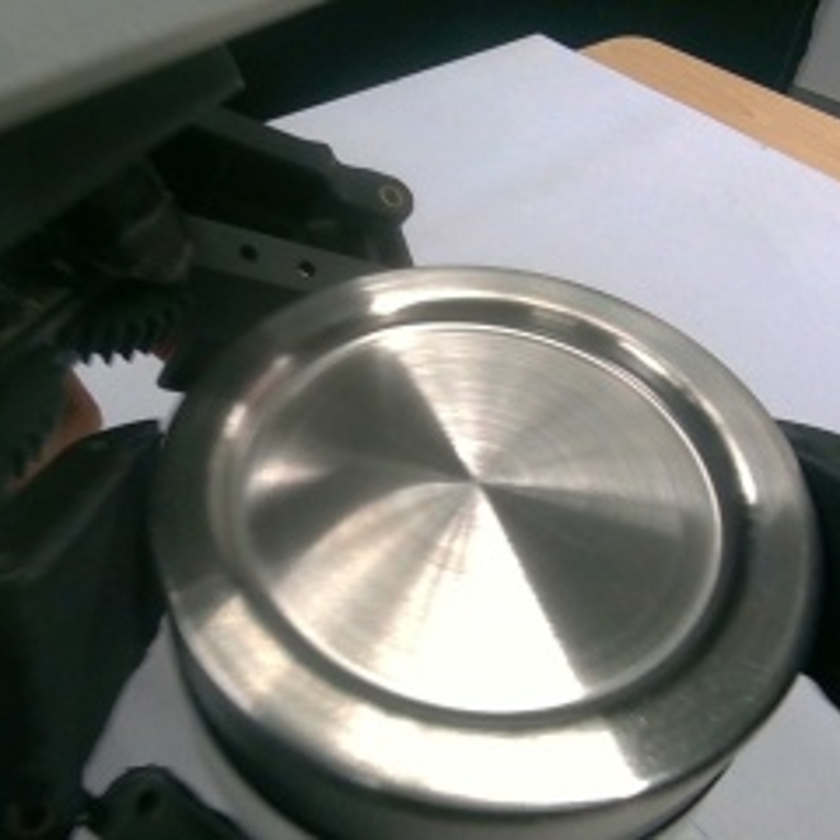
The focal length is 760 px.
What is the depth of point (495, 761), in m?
0.060
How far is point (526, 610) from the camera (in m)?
0.069
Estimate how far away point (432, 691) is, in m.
0.064
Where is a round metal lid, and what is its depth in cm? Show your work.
Location: (484, 509)
Edge pixels: (159, 509), (810, 574)
Apparent size = √((810 - 159)² + (574 - 509)²) = 654 px
Physical size ≈ 6.3 cm
Distance from the camera = focal length × physical size / apparent size = 760 × 6.3 / 654 = 7.3 cm
